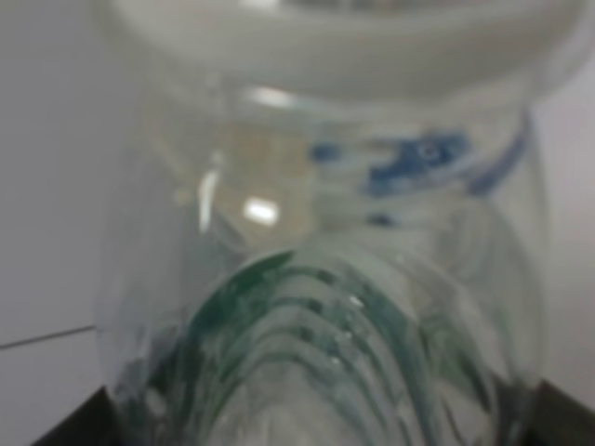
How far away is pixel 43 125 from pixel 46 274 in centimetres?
11.1

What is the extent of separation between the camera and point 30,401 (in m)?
0.45

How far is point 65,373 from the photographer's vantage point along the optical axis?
45.2 cm

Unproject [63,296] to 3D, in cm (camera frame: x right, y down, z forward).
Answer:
(-17.6, 5.2, 42.0)

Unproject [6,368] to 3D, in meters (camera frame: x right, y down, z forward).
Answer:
(-0.223, 0.107, 0.427)

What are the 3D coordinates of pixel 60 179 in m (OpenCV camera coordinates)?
(-0.161, -0.031, 0.379)

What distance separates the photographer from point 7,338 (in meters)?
0.42

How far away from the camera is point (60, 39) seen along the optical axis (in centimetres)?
33.8

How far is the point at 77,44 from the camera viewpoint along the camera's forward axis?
0.34 m

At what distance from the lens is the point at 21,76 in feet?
1.11

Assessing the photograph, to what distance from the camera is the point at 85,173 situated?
385 millimetres

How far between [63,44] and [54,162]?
76mm

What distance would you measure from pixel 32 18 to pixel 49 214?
0.421ft

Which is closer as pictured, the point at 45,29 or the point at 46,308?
the point at 45,29

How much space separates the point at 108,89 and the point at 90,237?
0.357 feet

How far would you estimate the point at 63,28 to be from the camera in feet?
1.10

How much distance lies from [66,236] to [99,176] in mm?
51

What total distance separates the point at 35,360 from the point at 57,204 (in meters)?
0.13

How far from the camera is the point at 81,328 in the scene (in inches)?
17.18
